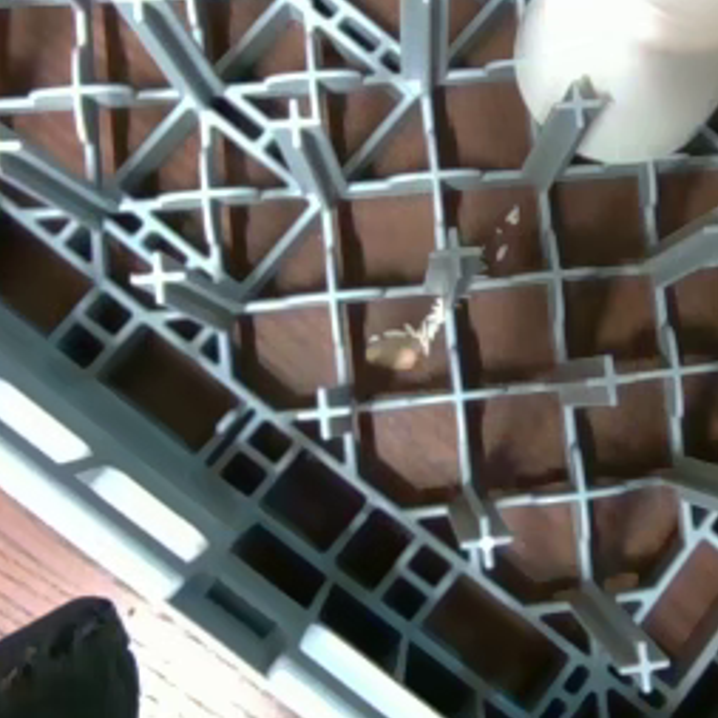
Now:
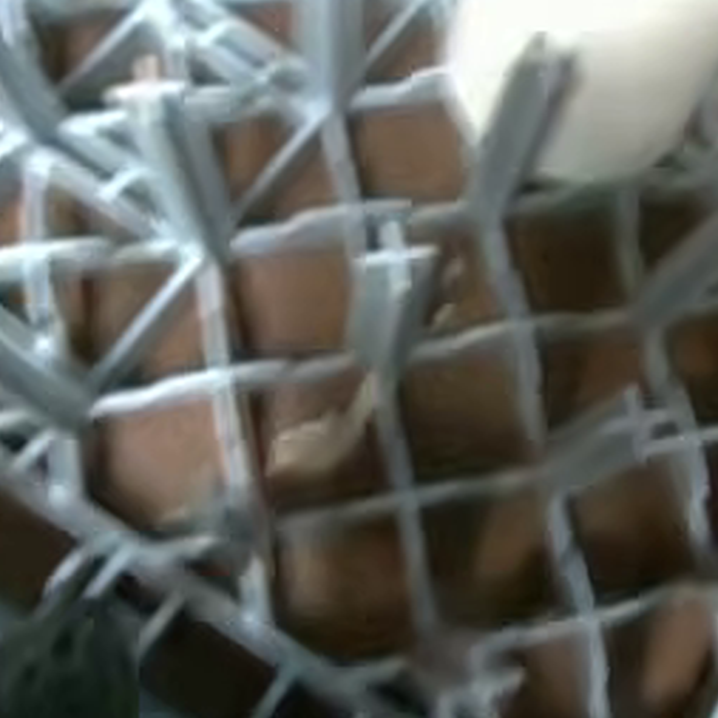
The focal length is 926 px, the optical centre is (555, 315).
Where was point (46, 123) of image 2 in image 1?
[211, 92]
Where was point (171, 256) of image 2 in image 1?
[300, 199]
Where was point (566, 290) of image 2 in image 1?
[598, 243]
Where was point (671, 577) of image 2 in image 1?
[650, 471]
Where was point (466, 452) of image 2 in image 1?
[505, 366]
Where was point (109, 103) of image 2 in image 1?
[256, 78]
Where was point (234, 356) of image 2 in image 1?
[344, 283]
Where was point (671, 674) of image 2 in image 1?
[646, 537]
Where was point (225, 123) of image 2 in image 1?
[343, 93]
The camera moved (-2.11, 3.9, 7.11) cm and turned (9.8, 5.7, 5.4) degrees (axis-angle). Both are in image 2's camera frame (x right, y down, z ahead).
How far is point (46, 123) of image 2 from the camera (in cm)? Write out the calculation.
In image 1: (211, 92)
Lens distortion: small
With the camera's turn undone = (211, 92) rotated by (-9.8, -5.7, -5.4) degrees = (99, 286)
Shift in y = 286 - 123 = 163 px
Pixels from centre = 286 - 315 = -29 px
Depth = (focal length * move down - pixels from centre * move ahead) / shift = (926 * 3.9 - (-29) * 7.11) / 163 = (3611.4 - (-206.19)) / 163 = 3817.59 / 163 = 23.4 cm
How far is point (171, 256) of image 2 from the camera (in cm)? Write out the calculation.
In image 1: (300, 199)
Lens distortion: small
With the camera's turn undone = (300, 199) rotated by (-9.8, -5.7, -5.4) degrees = (196, 386)
Shift in y = 386 - 256 = 130 px
Pixels from centre = 386 - 315 = 71 px
Depth = (focal length * move down - pixels from centre * move ahead) / shift = (926 * 3.9 - 71 * 7.11) / 130 = (3611.4 - 504.81) / 130 = 3106.59 / 130 = 23.9 cm
